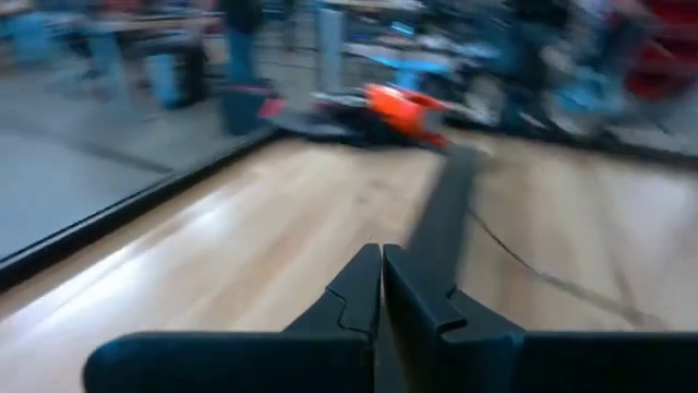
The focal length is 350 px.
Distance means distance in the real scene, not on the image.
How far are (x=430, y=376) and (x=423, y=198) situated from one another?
1.359 feet

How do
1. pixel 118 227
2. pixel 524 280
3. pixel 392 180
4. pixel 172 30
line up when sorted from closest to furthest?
1. pixel 524 280
2. pixel 118 227
3. pixel 392 180
4. pixel 172 30

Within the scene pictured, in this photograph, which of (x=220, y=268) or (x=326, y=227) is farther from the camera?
(x=326, y=227)

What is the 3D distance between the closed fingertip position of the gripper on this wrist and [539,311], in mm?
265

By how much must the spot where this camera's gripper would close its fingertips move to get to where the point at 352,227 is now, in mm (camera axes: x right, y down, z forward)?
(-9, 13, 298)

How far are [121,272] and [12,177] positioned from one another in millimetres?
3168

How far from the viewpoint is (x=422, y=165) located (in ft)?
1.844

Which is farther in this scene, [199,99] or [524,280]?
[199,99]

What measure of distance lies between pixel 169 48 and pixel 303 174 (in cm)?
393.7

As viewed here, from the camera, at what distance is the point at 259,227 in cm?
40.0

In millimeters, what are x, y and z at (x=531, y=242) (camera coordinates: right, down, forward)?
(201, 48, 393)

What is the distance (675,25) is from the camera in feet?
8.311

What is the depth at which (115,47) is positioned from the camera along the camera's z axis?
3637mm

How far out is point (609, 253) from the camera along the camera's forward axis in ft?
1.254

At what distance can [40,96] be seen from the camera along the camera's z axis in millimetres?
4023

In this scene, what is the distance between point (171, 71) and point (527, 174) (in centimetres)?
411.6

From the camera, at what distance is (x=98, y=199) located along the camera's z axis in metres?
2.371

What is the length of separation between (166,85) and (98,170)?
1.505m

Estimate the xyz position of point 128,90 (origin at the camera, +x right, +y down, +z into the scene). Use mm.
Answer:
(-2500, -1225, 3912)

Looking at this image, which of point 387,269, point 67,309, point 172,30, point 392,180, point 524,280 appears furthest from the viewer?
point 172,30

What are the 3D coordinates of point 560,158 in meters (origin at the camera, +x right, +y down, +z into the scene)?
(0.362, -0.071, 0.610)

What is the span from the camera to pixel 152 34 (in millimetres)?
3651

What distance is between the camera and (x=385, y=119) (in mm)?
686

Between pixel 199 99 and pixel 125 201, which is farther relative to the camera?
pixel 199 99

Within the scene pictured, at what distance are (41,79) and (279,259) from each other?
16.998ft

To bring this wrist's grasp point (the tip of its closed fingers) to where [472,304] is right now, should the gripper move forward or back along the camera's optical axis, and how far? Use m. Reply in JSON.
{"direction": "back", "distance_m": 0.042}

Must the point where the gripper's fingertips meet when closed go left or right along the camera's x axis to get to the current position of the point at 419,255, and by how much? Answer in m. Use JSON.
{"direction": "right", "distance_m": 0.060}
